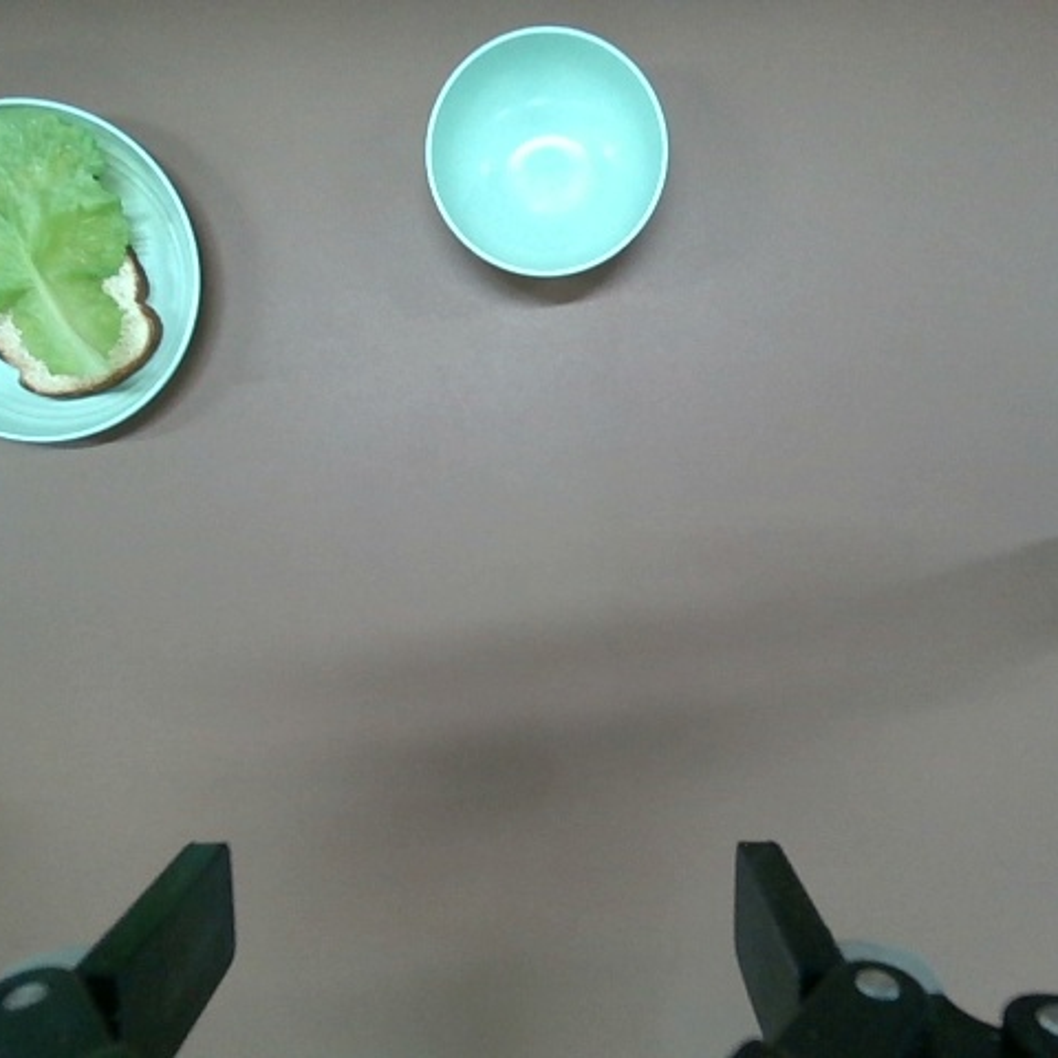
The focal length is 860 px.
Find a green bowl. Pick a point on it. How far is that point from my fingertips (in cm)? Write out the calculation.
Where the fingertips would meet: at (486, 861), depth ≈ 16.4 cm
Green bowl: at (545, 137), depth ≈ 50.4 cm
Forward = object depth - fingertip depth = 50.4 - 16.4 = 34.0 cm
Right of the fingertips ≈ 1.3 cm
Down from the fingertips ≈ -30.0 cm
Total distance = √(forward² + right² + down²) = √(34.0² + 1.3² + (-30.0)²) = 45.4 cm
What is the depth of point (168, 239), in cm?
51.6
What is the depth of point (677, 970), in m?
0.580
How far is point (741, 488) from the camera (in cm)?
54.3
